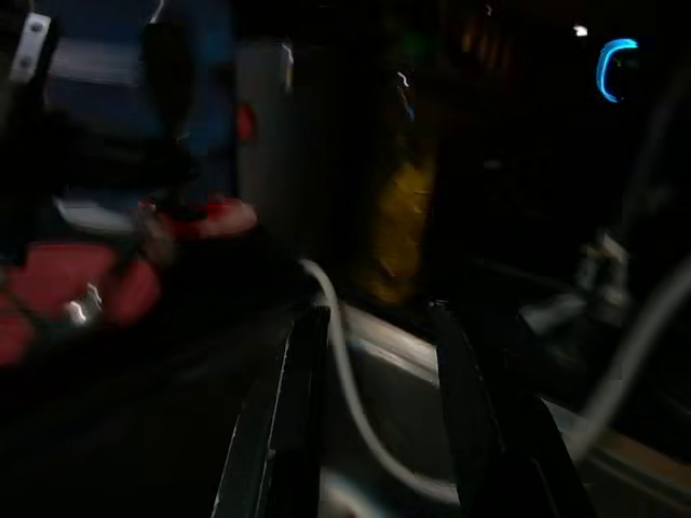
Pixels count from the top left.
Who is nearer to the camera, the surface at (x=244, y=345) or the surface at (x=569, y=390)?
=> surface at (x=569, y=390)
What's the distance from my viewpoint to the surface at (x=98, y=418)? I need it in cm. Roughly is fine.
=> 34
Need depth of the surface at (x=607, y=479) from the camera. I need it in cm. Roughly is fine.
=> 34
